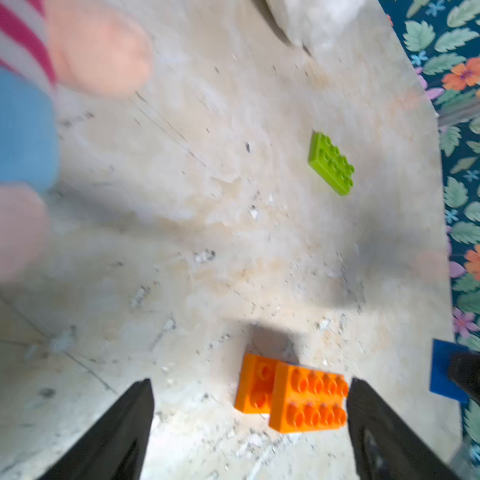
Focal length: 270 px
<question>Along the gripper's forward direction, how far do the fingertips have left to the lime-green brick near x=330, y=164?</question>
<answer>20.1 centimeters.</answer>
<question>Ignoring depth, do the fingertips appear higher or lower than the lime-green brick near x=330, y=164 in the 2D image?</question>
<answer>Lower.</answer>
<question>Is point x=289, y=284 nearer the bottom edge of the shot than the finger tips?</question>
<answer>No.</answer>
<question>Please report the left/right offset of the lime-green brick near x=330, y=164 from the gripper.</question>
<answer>Right 7.4 centimeters.</answer>
